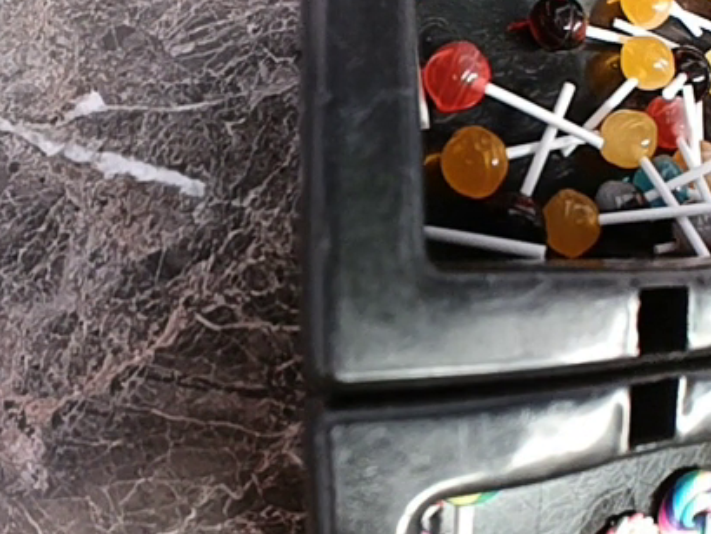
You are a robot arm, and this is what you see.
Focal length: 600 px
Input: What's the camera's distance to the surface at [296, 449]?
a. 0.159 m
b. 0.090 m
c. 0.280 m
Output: a.
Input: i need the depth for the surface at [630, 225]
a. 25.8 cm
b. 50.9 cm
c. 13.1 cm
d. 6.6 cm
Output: c.
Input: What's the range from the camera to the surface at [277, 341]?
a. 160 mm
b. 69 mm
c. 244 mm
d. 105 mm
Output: a.
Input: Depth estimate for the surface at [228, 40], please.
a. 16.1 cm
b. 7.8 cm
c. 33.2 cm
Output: a.
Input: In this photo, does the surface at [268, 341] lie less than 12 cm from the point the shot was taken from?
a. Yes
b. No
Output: b.
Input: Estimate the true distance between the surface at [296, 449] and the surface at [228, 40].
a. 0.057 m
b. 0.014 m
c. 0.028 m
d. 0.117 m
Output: d.
